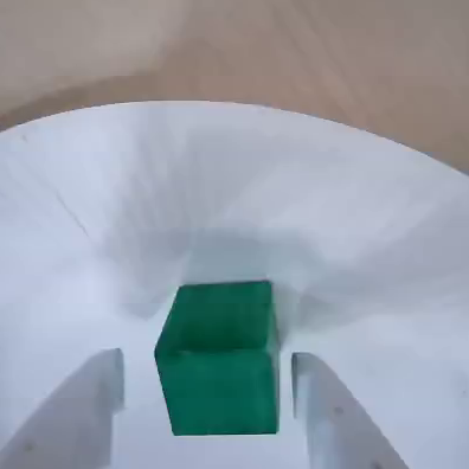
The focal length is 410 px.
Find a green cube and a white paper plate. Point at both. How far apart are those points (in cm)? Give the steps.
Green cube: pixel (218, 371), depth ≈ 7.3 cm
White paper plate: pixel (199, 191), depth ≈ 8.1 cm
Gap across the image ≈ 3.3 cm
Depth gap = 8.1 - 7.3 = 0.8 cm
Total distance = √(gap across the image² + depth gap²) = √(3.3² + 0.8²) = 3.4 cm
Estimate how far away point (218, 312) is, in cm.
8.3
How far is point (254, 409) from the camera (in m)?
0.076
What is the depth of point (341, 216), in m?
0.079
